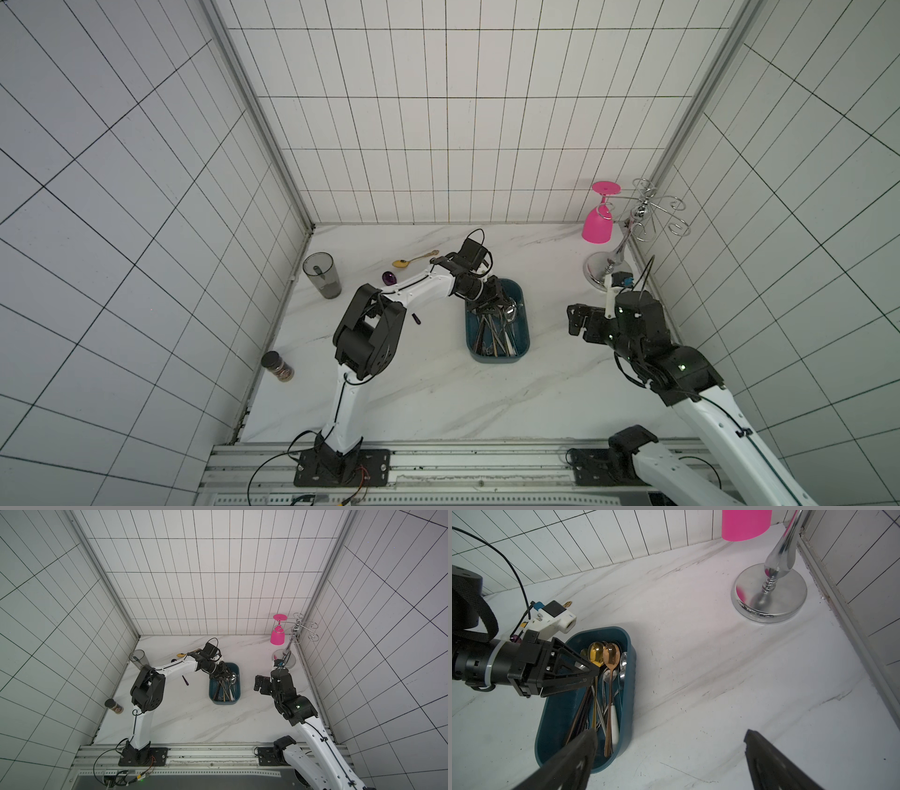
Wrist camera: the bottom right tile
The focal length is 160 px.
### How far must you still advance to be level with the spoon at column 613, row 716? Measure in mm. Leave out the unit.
162

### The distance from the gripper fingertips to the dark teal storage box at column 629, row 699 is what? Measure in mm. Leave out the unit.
229

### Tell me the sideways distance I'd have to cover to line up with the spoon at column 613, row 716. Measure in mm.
left by 113

